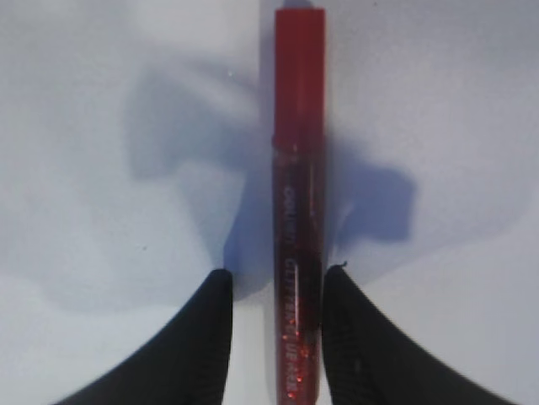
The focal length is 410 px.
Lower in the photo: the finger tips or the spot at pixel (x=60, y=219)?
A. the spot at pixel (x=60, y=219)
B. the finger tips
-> B.
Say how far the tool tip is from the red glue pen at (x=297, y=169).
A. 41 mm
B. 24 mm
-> A.
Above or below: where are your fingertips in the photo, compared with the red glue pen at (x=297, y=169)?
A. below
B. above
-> A.
